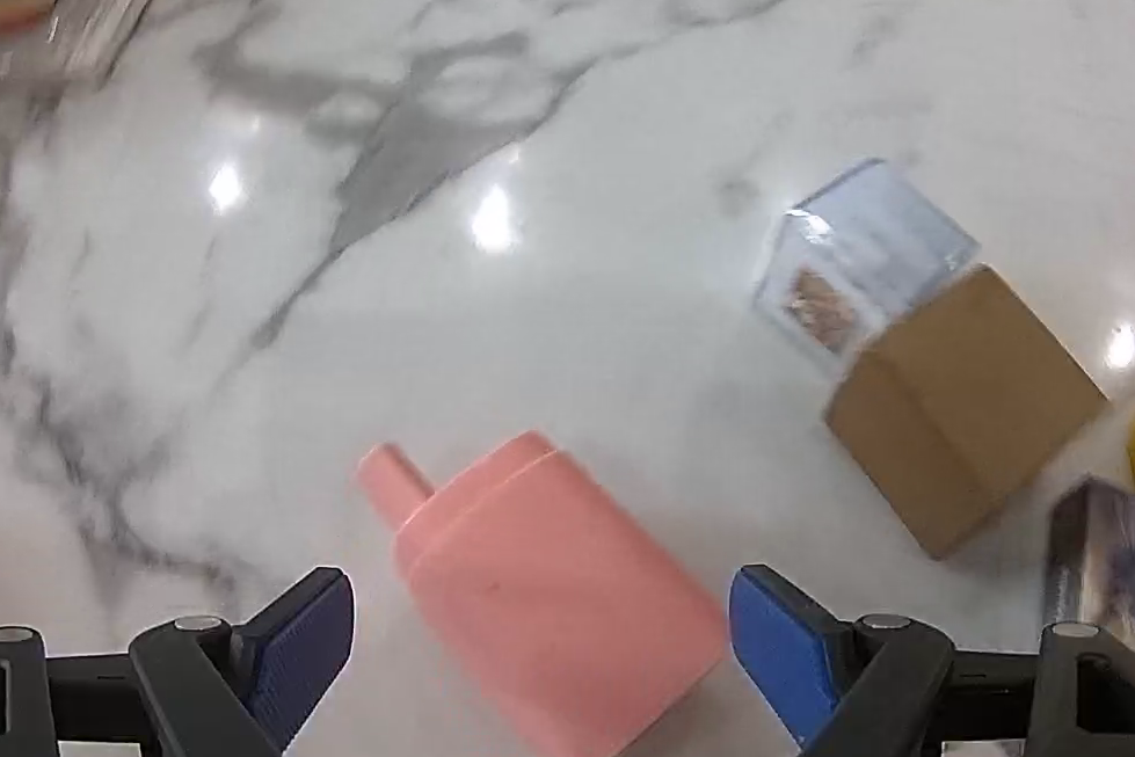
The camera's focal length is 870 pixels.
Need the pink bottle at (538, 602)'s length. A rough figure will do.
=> about 7 centimetres
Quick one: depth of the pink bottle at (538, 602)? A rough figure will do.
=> about 17 centimetres
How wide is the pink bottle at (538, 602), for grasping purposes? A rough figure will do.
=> about 5 centimetres
